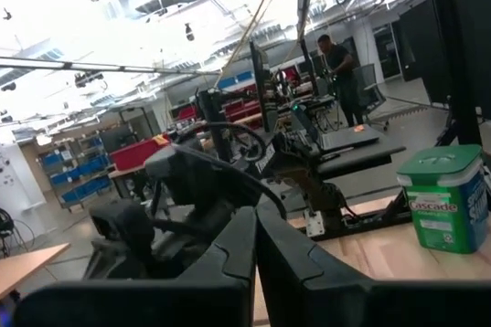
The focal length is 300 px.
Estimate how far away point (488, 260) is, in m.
0.57
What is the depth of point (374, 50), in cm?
492.1
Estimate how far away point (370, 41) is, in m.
4.89
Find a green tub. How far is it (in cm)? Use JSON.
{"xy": [445, 197], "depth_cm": 59.1}
